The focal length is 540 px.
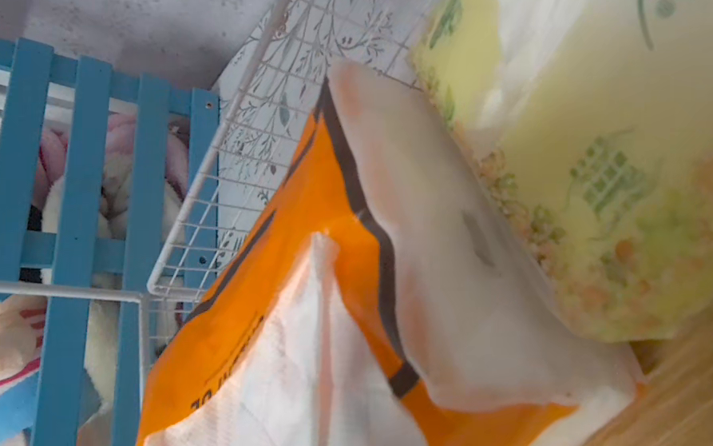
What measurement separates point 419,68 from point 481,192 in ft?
0.145

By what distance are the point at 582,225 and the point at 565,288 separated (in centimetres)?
1.3

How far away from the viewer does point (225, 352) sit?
0.574 ft

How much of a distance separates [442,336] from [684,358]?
0.226 ft

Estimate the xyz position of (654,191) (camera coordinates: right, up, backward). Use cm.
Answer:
(5.5, 0.5, -9.2)

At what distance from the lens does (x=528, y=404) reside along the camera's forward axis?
0.345 ft

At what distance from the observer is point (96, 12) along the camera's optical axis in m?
0.473

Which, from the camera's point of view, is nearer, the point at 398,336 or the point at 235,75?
the point at 398,336

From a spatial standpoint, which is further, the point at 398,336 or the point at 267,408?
the point at 267,408

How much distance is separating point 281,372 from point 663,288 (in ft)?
0.296

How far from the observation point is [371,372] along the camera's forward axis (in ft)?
0.361

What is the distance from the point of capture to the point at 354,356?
11.5cm

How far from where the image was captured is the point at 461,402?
0.317 ft

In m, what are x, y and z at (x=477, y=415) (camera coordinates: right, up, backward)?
(0.023, -0.033, -0.100)

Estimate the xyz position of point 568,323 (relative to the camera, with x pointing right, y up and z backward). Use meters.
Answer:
(0.044, -0.019, -0.106)

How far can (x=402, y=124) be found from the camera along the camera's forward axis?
0.442 ft

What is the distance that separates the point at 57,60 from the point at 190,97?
94mm

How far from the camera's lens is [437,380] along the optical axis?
0.098 meters

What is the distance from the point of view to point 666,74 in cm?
8.6

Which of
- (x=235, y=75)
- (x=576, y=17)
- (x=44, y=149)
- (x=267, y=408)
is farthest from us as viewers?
(x=235, y=75)

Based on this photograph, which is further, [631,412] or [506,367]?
[631,412]

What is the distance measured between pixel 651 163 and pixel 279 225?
0.331 feet

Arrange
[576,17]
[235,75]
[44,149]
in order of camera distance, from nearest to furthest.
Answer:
[576,17] → [44,149] → [235,75]
